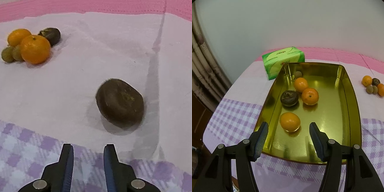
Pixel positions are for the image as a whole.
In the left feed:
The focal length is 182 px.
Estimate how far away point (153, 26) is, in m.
0.237
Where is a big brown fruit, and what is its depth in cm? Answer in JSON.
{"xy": [120, 105], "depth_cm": 13.4}
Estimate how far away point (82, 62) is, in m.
0.215
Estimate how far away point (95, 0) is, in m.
0.347
